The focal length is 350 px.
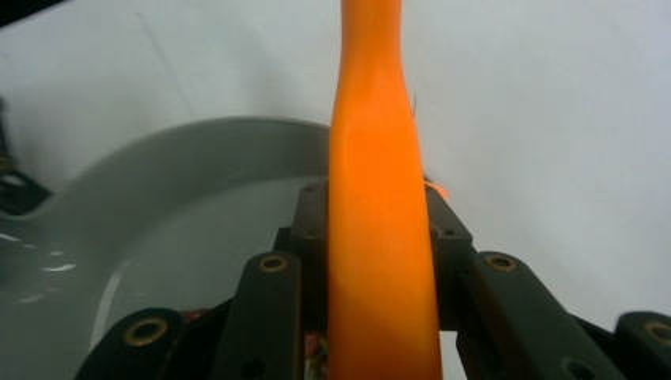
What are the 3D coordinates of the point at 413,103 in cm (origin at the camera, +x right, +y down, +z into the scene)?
(4.1, -4.5, 18.0)

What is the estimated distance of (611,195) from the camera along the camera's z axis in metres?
0.149

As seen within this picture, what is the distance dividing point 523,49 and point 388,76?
0.139 metres

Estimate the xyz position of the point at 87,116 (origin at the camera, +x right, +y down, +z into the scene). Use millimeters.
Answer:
(-146, -43, 202)

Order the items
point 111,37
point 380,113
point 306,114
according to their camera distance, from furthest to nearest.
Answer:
point 111,37 → point 306,114 → point 380,113

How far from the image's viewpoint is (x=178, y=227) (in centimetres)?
16.5

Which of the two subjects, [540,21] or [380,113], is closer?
[380,113]

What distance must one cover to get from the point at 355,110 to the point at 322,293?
0.046 meters

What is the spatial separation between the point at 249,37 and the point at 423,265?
0.194 m

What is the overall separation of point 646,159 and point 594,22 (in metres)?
0.086

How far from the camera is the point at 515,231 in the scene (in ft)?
0.482

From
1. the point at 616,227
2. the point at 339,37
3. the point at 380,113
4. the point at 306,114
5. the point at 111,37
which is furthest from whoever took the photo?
the point at 111,37

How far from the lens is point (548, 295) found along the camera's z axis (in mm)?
61

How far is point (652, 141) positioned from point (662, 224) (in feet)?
0.134

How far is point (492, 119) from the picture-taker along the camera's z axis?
171mm

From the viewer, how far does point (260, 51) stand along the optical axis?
0.209 meters

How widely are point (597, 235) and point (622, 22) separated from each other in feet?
0.420

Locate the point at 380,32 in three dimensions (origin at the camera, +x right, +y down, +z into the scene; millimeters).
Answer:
(12, -42, 92)

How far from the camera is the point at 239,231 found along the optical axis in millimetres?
161

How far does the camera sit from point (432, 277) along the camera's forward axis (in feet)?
0.241

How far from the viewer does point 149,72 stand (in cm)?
21.3

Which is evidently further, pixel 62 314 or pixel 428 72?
pixel 428 72
